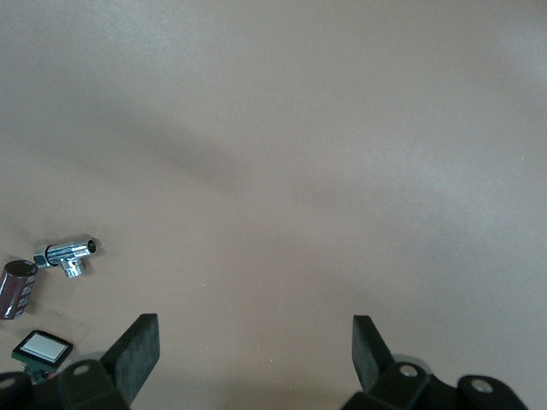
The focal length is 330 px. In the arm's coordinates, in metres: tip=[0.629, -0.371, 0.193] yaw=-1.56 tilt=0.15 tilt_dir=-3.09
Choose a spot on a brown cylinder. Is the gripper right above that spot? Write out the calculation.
Brown cylinder: at (18, 277)
Spot straight below the gripper: (265, 222)
Offset right in the picture ≈ -0.265 m
Offset up in the picture ≈ -0.050 m
Picture right, in the arm's axes = (cos(yaw), sin(yaw)) = (cos(-1.56), sin(-1.56)) = (0.011, -1.000)
Picture up, in the arm's axes = (-sin(yaw), cos(yaw)) = (1.000, 0.011)
Move = offset right × picture right + offset up × picture up = -0.265 × (0.011, -1.000) + (-0.050) × (1.000, 0.011) = (-0.053, 0.264) m
New position = tip + move = (0.629, -0.371) + (-0.053, 0.264) = (0.576, -0.107) m
Length of the move = √((-0.053)² + 0.264²) = 0.269 m
Lined up (within 0.02 m)? 0.269 ≥ 0.02, so no
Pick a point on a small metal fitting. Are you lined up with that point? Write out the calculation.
Small metal fitting: at (65, 254)
Spot straight below the gripper: (265, 222)
Offset right in the picture ≈ -0.212 m
Offset up in the picture ≈ -0.027 m
Picture right, in the arm's axes = (cos(yaw), sin(yaw)) = (cos(-1.56), sin(-1.56)) = (0.011, -1.000)
Picture up, in the arm's axes = (-sin(yaw), cos(yaw)) = (1.000, 0.011)
Move = offset right × picture right + offset up × picture up = -0.212 × (0.011, -1.000) + (-0.027) × (1.000, 0.011) = (-0.029, 0.212) m
New position = tip + move = (0.629, -0.371) + (-0.029, 0.212) = (0.600, -0.159) m
Length of the move = √((-0.029)² + 0.212²) = 0.214 m
Lined up (within 0.02 m)? 0.214 ≥ 0.02, so no
